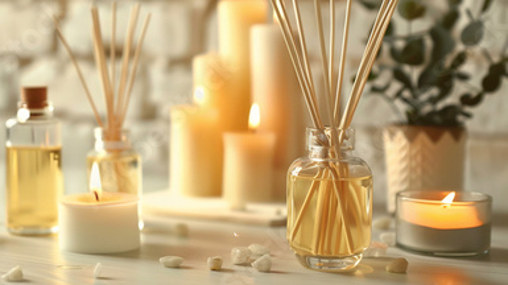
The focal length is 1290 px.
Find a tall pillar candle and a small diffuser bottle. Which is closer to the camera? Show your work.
Tall pillar candle: at (277, 100), depth ≈ 126.7 cm
Small diffuser bottle: at (33, 165), depth ≈ 115.1 cm
Depths: 115.1 < 126.7
Closer to the camera: small diffuser bottle
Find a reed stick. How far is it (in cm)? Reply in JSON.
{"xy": [345, 36], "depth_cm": 102.4}
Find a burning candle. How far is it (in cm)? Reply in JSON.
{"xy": [238, 49], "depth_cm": 129.9}
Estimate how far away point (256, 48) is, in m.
1.274
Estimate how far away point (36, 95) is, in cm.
114.7
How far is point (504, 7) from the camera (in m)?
1.292
